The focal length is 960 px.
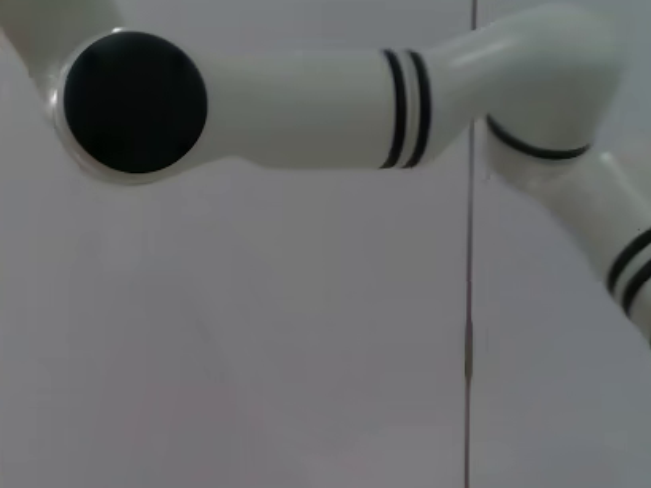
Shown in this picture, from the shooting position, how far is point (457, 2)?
719mm

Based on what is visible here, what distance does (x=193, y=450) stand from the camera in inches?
29.04

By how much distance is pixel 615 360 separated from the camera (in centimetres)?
73.9

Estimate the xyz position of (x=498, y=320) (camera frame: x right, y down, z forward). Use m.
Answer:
(0.131, 0.058, 0.734)

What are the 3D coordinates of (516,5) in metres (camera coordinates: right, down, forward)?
(0.140, -0.175, 0.719)

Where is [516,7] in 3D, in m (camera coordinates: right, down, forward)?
(0.140, -0.174, 0.719)

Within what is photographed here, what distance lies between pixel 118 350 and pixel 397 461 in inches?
9.05

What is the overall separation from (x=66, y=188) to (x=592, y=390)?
42.8 centimetres

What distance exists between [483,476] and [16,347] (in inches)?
14.55

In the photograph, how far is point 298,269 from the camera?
729mm

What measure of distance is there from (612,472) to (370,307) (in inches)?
8.80

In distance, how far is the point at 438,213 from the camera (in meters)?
0.73

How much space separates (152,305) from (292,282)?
10.9 centimetres

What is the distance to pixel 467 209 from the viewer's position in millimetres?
729

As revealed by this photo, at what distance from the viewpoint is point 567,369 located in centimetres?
73.9

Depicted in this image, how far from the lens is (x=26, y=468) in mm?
736

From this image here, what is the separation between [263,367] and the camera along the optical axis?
28.90 inches

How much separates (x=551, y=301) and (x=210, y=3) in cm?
33.9
